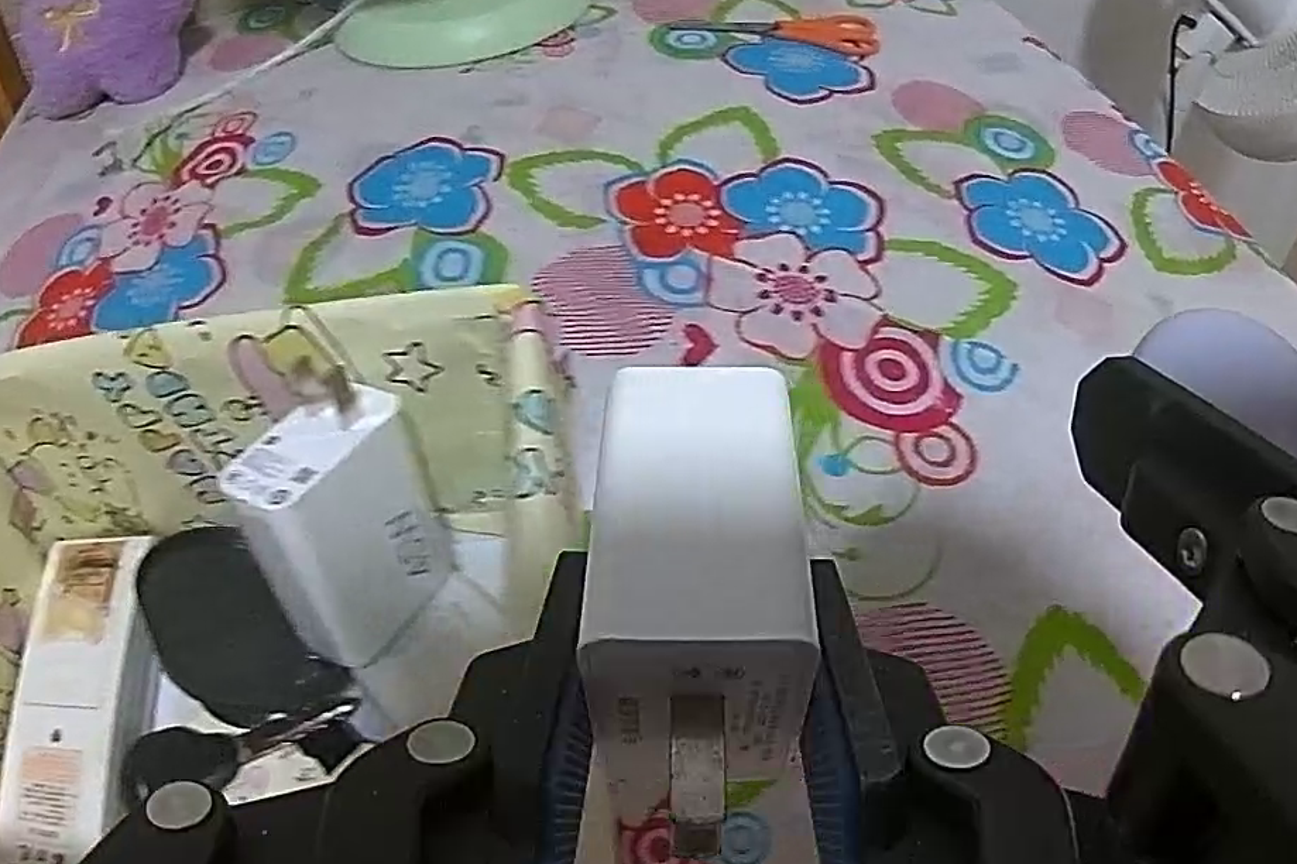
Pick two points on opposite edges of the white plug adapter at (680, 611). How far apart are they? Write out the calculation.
True size ≈ 2.5 cm
Edge pixels: (582, 610), (812, 613)
Size in pixels = √((812 − 582)² + (613 − 610)²) = 230 px
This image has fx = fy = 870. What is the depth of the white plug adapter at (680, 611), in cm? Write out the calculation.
Distance = focal length × true size / size in pixels = 870 × 2.5 / 230 = 9.5 cm
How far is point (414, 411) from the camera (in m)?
0.22
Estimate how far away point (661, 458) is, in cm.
10.8
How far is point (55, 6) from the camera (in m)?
0.41
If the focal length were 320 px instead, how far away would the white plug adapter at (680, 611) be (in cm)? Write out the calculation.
Distance = focal length × true size / size in pixels = 320 × 2.5 / 230 = 3.5 cm
